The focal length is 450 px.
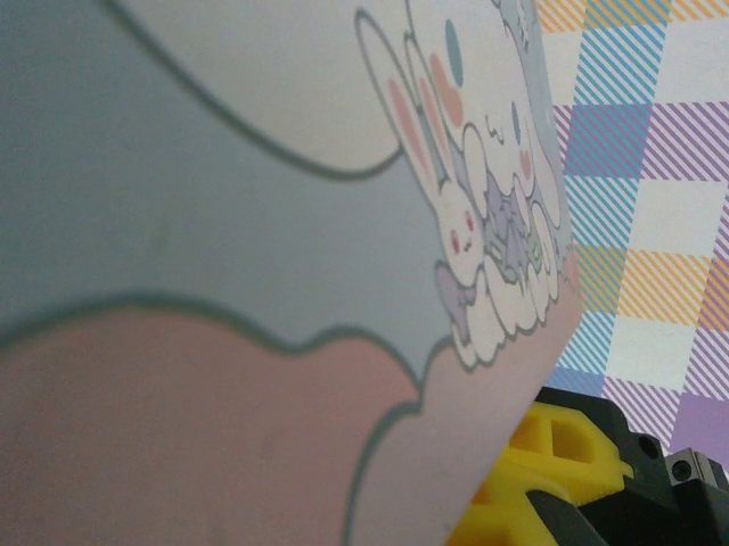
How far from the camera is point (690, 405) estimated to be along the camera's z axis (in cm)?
56.7

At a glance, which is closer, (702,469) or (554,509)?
(554,509)

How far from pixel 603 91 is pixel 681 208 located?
172 millimetres

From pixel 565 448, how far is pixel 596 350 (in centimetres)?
56.2

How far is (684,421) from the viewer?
0.574m

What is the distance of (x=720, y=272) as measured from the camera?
20.83 inches

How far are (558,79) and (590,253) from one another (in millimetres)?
229

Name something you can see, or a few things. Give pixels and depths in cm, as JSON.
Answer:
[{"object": "plaid wall", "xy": [649, 228], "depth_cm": 55.3}]

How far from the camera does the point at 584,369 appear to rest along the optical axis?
2.024 ft

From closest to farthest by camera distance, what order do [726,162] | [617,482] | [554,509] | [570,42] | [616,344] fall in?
[554,509]
[617,482]
[726,162]
[570,42]
[616,344]

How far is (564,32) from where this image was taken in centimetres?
55.7

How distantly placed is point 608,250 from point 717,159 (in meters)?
0.151

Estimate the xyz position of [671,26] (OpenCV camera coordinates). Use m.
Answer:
(0.360, -0.285, 0.509)

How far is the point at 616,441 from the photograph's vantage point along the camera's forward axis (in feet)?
0.377

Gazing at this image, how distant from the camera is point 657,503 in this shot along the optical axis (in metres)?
0.107

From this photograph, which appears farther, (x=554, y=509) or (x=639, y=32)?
(x=639, y=32)

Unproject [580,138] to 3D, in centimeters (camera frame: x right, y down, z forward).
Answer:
(28.5, -17.5, 57.0)

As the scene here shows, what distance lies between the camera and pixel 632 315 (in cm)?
57.8
